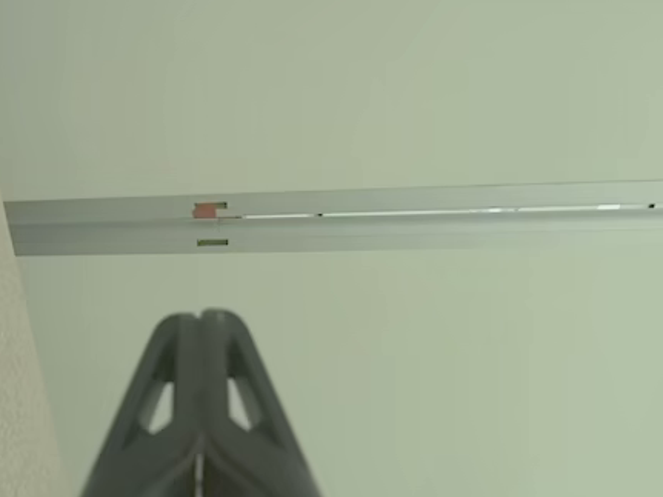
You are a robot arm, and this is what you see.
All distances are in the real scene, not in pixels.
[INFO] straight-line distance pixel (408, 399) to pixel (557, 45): 43 centimetres.
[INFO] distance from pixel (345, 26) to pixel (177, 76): 16 centimetres.
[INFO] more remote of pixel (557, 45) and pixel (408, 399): Pixel (408, 399).
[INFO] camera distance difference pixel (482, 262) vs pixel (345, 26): 14 centimetres.
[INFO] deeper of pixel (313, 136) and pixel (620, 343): Pixel (620, 343).
